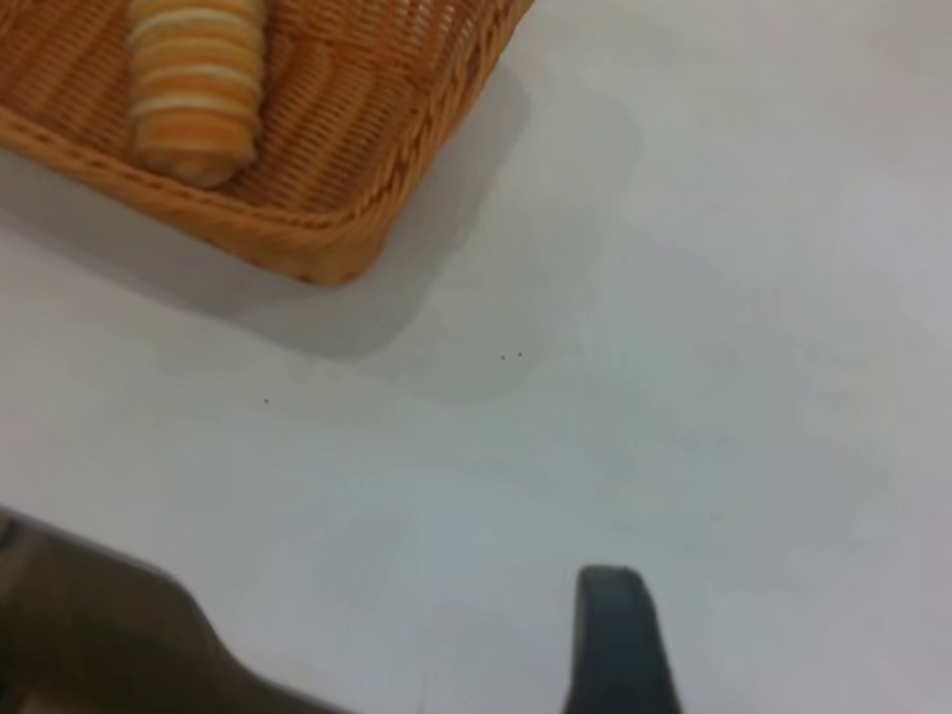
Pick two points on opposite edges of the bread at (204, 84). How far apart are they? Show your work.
Physical size: about 5.7 cm
Edges: (133, 84), (260, 84)
Apparent size = 260 - 133 = 127 px
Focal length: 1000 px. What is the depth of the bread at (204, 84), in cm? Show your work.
Depth = focal length * physical size / apparent size = 1000 * 5.7 / 127 = 44.9 cm
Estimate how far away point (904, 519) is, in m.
0.45
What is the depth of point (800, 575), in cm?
43.3
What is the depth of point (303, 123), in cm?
50.3
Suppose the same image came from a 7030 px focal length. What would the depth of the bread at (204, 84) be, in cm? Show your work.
Depth = focal length * physical size / apparent size = 7030 * 5.7 / 127 = 315.5 cm
